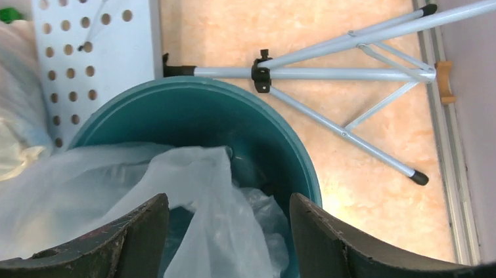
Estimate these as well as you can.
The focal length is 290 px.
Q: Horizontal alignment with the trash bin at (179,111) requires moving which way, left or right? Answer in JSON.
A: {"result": "left"}
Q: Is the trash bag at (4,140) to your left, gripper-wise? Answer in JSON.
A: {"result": true}
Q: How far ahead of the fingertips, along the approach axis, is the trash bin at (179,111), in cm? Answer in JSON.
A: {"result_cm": 15.1}
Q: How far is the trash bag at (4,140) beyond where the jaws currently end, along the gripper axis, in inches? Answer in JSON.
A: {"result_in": 7.9}
